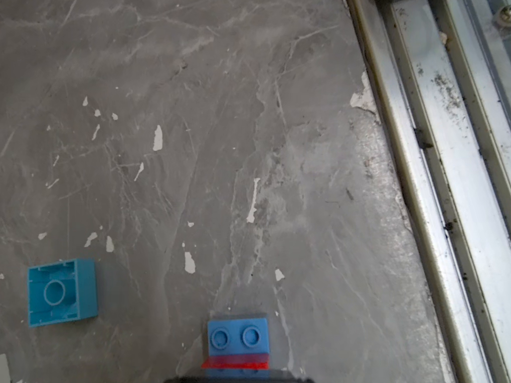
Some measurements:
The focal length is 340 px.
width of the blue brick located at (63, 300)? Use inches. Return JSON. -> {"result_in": 1.5}
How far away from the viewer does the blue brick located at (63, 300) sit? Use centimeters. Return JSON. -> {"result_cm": 18.8}
